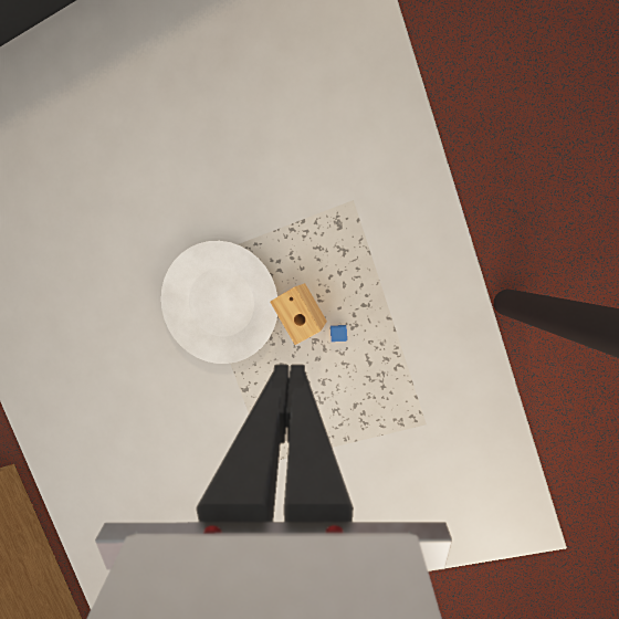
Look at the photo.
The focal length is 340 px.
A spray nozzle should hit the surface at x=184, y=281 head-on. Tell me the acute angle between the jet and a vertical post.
18 degrees
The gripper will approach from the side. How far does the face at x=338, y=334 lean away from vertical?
90 degrees
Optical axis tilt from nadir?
12 degrees
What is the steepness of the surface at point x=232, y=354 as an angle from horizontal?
12 degrees
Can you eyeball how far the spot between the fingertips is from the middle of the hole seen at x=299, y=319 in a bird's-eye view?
4.6 cm
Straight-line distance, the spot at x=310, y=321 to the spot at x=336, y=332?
7.4 cm
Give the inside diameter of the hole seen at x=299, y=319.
1.6 cm
